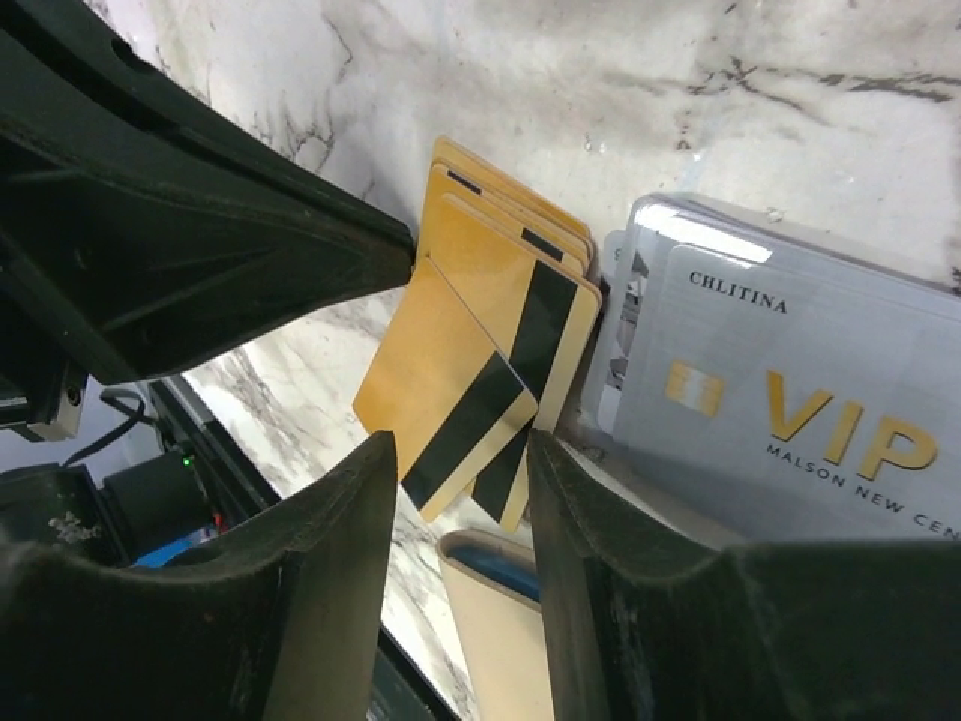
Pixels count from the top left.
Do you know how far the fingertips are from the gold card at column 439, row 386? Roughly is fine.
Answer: roughly 3 centimeters
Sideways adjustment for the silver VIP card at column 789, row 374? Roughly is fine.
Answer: Maybe 6 centimeters right.
